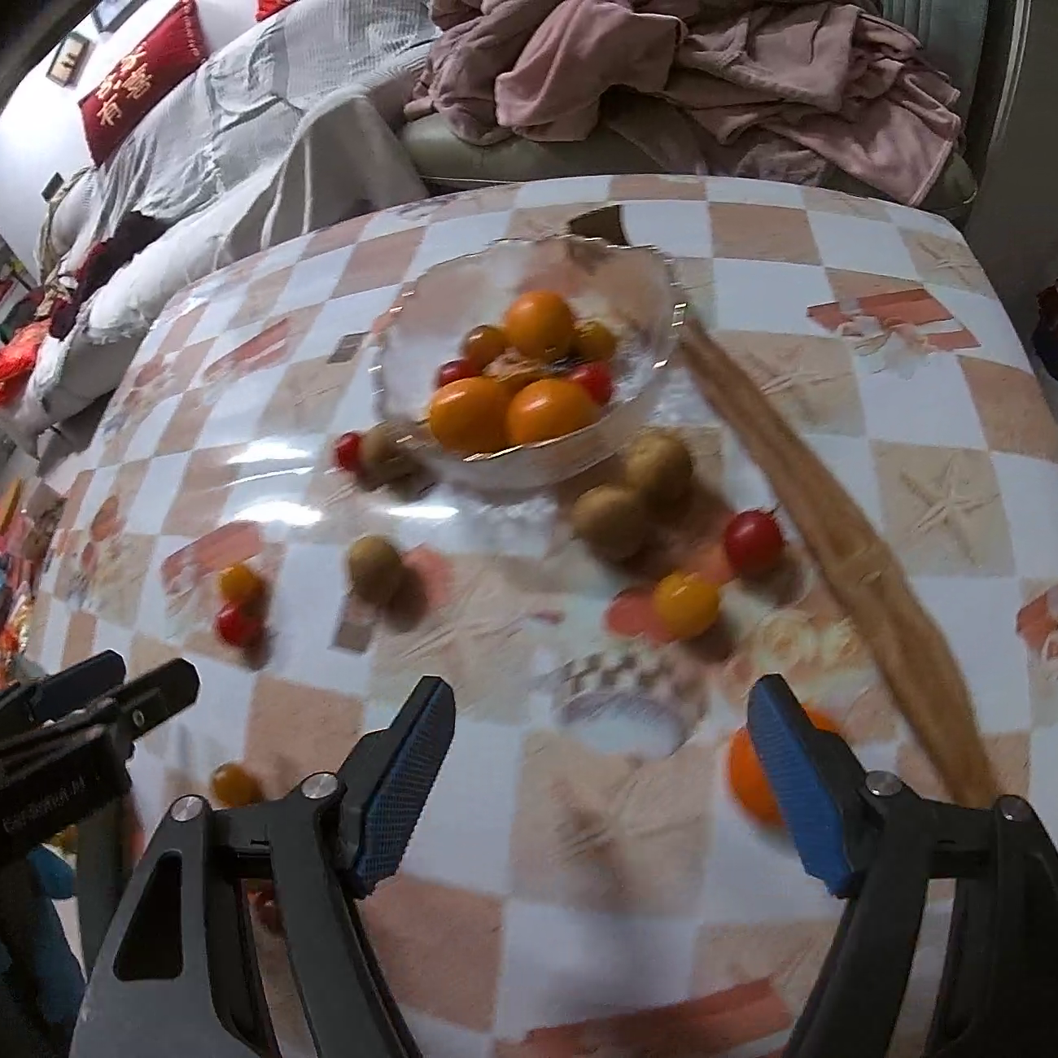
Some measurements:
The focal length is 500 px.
**Question:** I'd like to know the width of the red tomato at pixel [754, 541].
**Answer:** Approx. 2.0 centimeters

**Question:** Estimate depth: the orange at pixel [537, 321].
**Answer:** Approx. 19.7 centimeters

